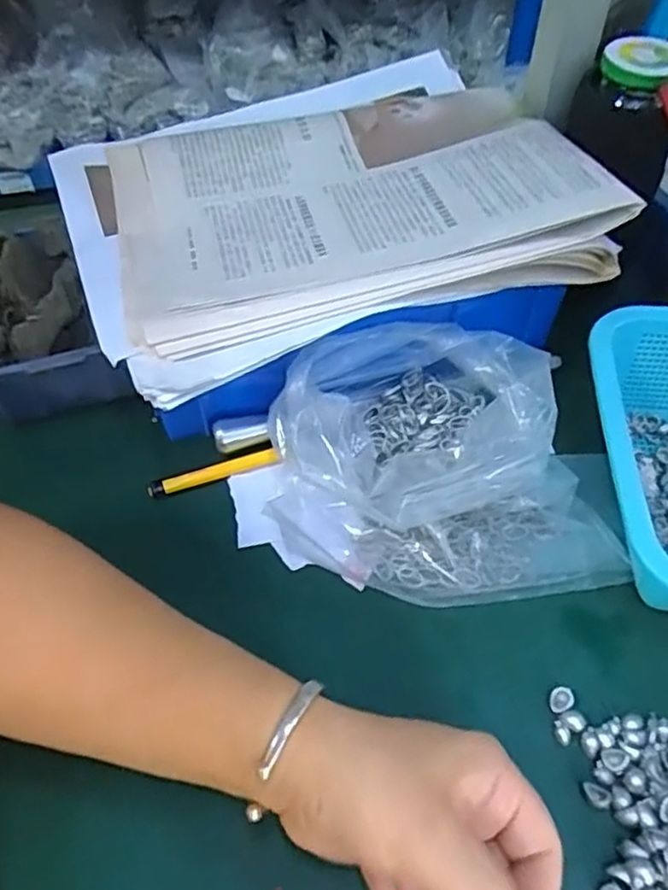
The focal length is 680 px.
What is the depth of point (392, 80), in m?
0.40
